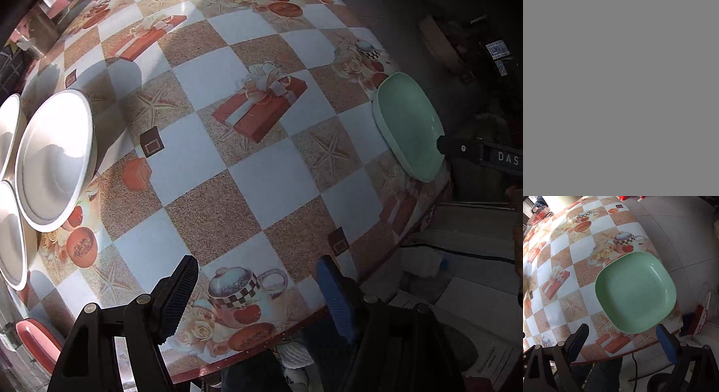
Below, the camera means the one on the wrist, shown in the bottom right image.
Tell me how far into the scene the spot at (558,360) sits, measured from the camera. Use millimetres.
Around 45 millimetres.
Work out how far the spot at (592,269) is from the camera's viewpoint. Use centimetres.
Roughly 16.4 centimetres from the viewpoint.
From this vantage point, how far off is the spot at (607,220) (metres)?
Around 0.169 metres.
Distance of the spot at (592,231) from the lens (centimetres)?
Estimated at 16.8 centimetres.
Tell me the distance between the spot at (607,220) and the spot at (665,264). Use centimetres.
That's roughly 78.5 centimetres.
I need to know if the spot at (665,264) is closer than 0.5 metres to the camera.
No.
